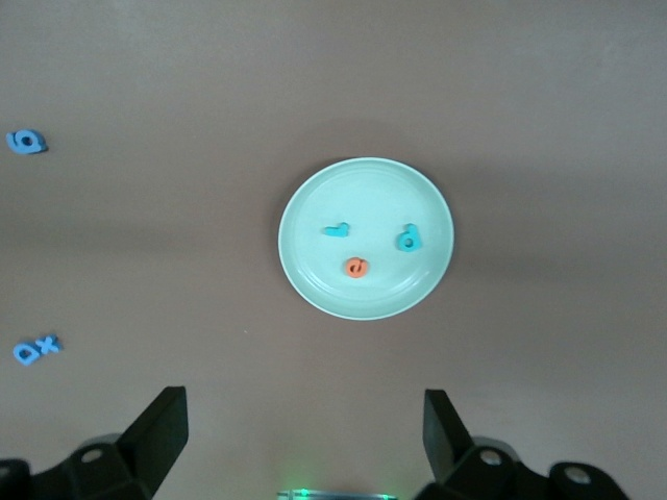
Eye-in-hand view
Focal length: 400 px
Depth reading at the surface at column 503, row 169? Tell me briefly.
It's about 45.3 centimetres away.

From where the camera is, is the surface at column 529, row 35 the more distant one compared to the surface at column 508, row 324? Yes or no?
No

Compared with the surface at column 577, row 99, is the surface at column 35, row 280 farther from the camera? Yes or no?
Yes

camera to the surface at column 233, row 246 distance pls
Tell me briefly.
Close to 48.7 centimetres.

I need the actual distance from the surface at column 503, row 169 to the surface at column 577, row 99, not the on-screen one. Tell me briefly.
~10.1 centimetres

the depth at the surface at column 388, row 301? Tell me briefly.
I'd say 50.1 centimetres.

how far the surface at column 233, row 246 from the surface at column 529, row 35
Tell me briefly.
39.1 centimetres or so.

